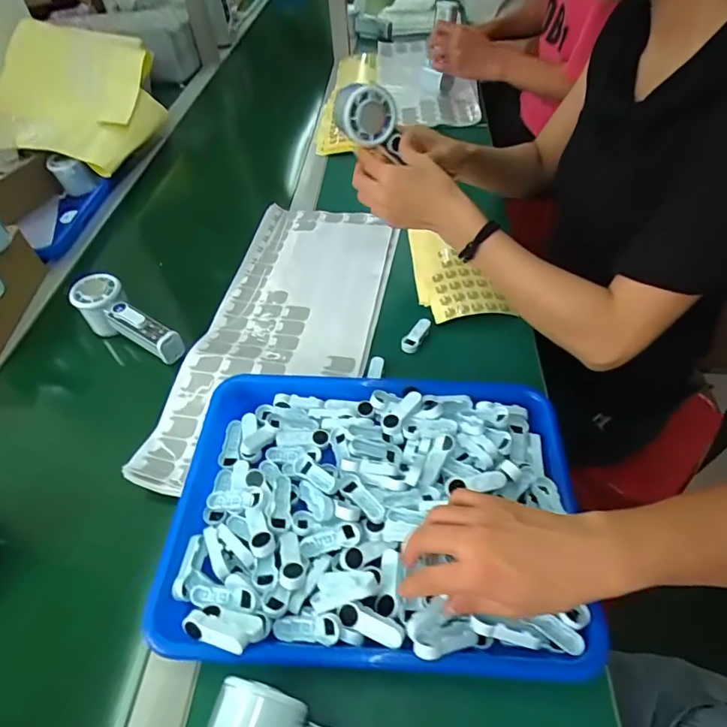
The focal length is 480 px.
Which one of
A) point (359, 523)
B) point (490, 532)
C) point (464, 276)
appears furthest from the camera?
point (464, 276)

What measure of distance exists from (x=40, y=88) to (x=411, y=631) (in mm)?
923

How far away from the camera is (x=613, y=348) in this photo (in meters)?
0.46

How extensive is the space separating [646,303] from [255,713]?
0.44m

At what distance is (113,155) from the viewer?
0.78 m

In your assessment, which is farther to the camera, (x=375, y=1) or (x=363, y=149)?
(x=375, y=1)

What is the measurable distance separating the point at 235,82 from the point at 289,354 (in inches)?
39.74

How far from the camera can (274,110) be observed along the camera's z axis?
1.34 meters

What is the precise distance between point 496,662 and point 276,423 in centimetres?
26.5

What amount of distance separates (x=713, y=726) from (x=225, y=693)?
377 millimetres

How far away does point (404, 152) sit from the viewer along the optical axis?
1.687ft

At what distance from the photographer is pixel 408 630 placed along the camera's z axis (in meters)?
0.34

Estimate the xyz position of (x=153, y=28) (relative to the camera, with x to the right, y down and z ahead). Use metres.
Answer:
(-0.416, -0.665, 0.953)

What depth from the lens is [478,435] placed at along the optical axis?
1.444ft

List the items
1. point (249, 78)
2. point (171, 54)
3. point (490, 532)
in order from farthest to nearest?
point (249, 78), point (171, 54), point (490, 532)

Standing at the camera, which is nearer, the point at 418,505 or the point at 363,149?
the point at 418,505

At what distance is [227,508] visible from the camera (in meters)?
0.41

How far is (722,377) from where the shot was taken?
4.459 feet

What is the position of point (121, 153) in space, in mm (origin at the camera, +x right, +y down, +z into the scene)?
(-400, -346, 793)

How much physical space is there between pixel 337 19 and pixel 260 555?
1076 millimetres

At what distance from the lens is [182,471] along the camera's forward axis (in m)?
0.46

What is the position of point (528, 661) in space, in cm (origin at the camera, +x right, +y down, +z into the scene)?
(11.4, 20.6, 33.2)

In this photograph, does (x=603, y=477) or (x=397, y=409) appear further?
(x=603, y=477)
